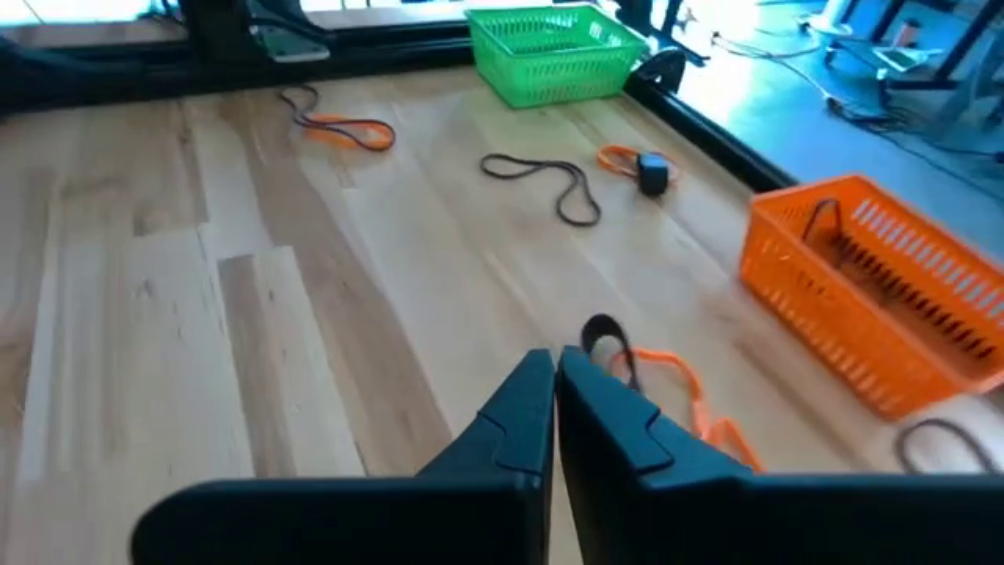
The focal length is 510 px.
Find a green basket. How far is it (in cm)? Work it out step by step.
Pixel: (556, 54)
Opposite edges: (476, 59), (642, 52)
Size in pixels = sqrt((642 - 476)^2 + (59 - 52)^2) = 166 px
Real size: about 16.3 cm
Distance from the camera = focal length * real size / size in pixels = 510 * 16.3 / 166 = 50.1 cm
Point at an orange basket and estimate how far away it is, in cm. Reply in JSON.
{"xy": [887, 295], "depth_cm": 34.7}
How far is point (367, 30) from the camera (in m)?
0.529
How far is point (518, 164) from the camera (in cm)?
42.1
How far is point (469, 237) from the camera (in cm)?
35.0
